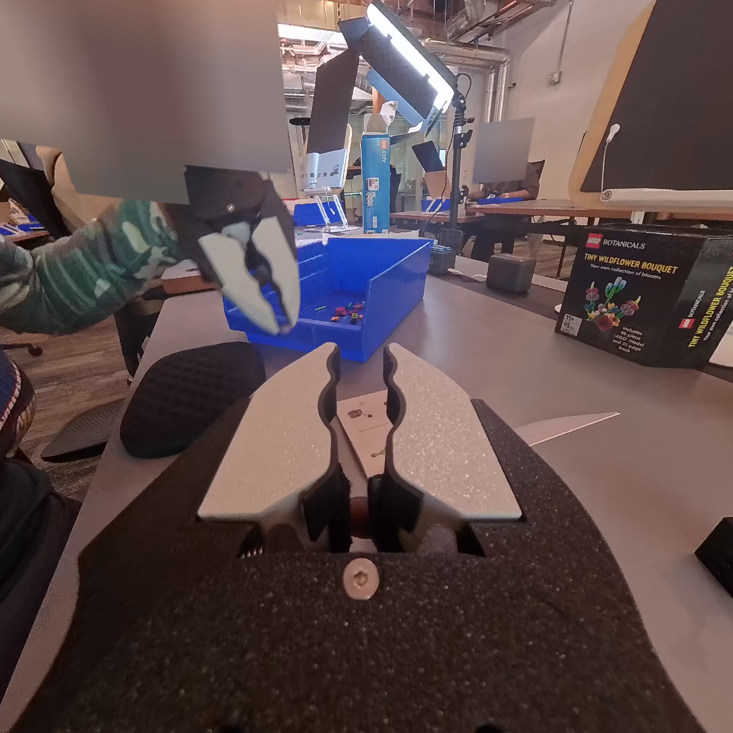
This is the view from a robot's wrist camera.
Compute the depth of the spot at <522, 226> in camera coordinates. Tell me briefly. 76.1 in or so.
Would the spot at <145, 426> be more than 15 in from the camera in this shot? No
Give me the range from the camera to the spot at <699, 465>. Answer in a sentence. Its depth is about 8.7 in.
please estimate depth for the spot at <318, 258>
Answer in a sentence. I'd say 22.4 in.
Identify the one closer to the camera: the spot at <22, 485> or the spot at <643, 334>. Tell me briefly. The spot at <22, 485>, it seems.
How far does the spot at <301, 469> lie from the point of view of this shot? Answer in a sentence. Its depth is about 2.9 in.
